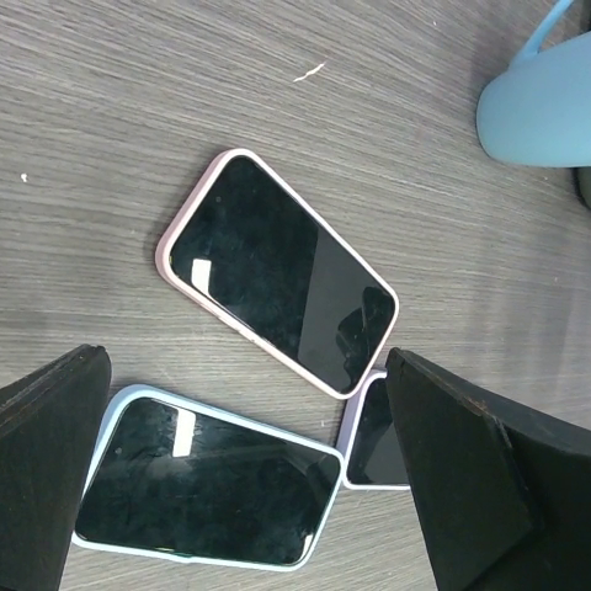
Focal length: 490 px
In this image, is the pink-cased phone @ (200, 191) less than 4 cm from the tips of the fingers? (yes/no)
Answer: No.
